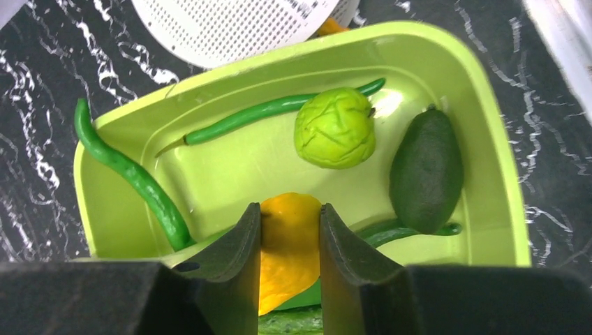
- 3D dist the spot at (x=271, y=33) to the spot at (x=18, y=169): 0.409m
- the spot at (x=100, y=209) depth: 0.290m
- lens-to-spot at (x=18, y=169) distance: 0.404m
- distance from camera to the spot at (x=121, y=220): 0.307m
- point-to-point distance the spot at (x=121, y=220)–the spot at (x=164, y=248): 0.060m
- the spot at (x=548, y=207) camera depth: 0.259m
